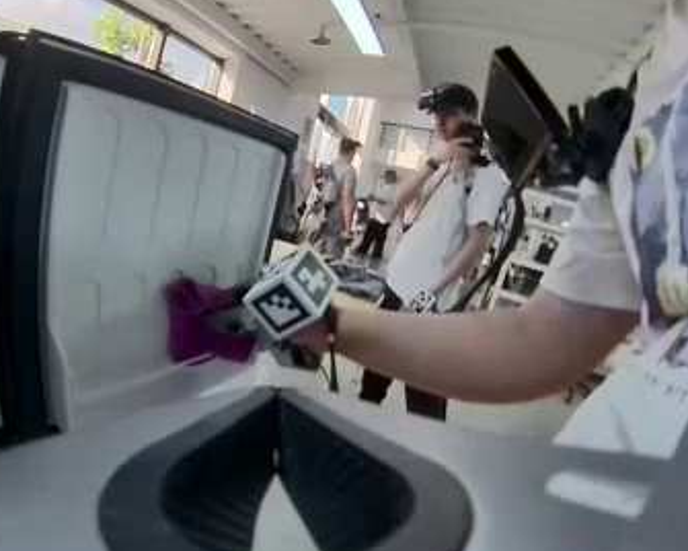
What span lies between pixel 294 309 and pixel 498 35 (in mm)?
3044

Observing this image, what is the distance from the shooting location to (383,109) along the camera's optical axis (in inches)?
154.65

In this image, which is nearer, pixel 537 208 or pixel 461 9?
pixel 461 9

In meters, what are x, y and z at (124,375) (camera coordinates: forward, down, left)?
(0.319, 0.134, 0.266)

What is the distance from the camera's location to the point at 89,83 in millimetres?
170

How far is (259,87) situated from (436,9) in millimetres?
2289

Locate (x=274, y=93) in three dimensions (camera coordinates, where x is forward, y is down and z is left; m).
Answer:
(3.584, -2.398, 0.838)

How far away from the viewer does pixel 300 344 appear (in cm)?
37.8

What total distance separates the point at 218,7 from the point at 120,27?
1.008 metres

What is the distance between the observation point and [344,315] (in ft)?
1.228

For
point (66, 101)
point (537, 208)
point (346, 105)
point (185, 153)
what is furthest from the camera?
point (346, 105)

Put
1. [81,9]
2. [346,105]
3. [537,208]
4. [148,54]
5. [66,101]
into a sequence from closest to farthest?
[66,101]
[81,9]
[148,54]
[537,208]
[346,105]

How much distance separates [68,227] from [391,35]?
3187 millimetres

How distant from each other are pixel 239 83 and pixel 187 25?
919 millimetres

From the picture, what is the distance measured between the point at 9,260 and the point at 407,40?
9.702 feet

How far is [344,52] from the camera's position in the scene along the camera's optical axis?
3052mm

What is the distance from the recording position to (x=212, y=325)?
15.12 inches

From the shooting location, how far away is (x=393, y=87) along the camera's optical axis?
3.462m

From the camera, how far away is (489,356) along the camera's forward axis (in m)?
0.335

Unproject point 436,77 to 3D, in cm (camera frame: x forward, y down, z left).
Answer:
(318.4, -222.0, -115.4)

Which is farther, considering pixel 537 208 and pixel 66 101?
pixel 537 208

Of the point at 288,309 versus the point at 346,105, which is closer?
the point at 288,309

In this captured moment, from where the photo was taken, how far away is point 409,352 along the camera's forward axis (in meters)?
0.358
